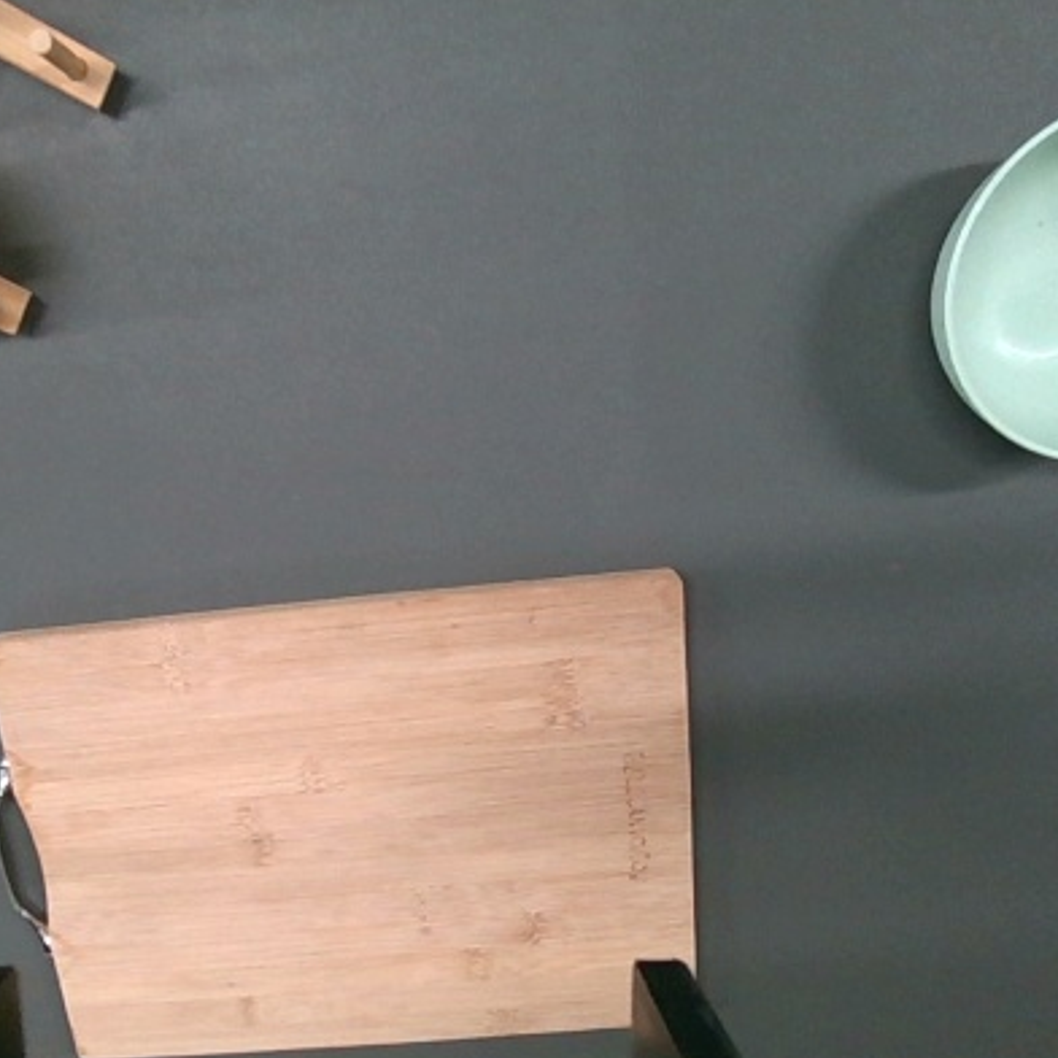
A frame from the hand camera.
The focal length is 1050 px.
Could a parallel gripper set to 0.2m close around the wooden cutting board at pixel (373, 819)? Return a boolean. -> false
The wooden cutting board at pixel (373, 819) — depth? -> about 0.515m
